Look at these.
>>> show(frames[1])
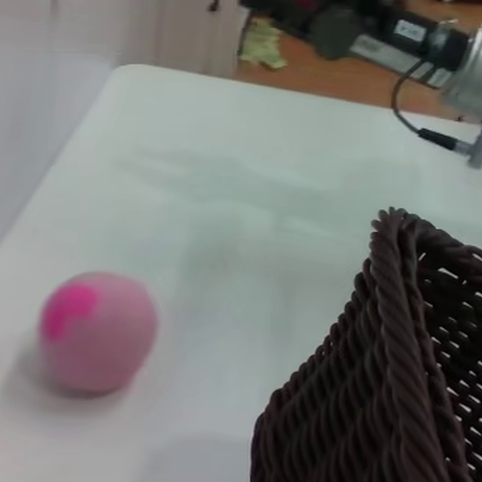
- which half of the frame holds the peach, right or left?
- left
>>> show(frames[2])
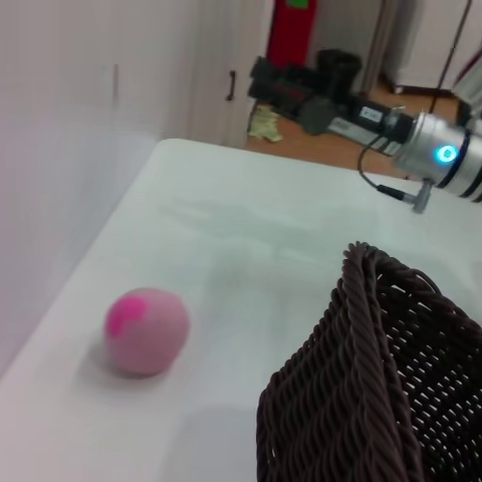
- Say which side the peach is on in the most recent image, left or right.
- left
